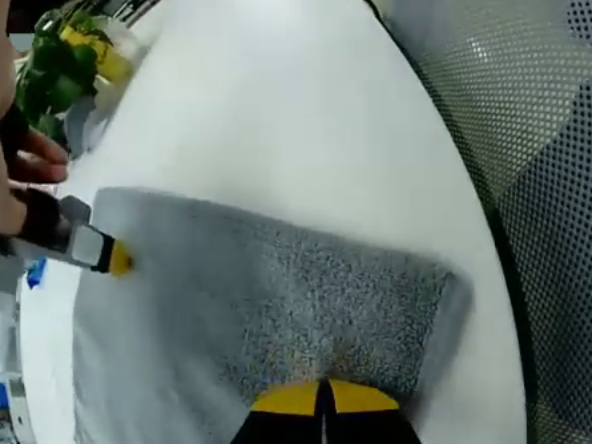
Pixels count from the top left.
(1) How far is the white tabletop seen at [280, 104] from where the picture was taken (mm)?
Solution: approximately 190 mm
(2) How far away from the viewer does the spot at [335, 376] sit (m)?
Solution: approximately 0.106 m
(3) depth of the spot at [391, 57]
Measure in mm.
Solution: approximately 164 mm
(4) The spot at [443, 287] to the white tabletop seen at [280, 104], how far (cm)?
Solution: approximately 16.0 cm
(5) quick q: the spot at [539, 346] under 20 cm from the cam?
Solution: yes
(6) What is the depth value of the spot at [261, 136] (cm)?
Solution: approximately 18.6 cm
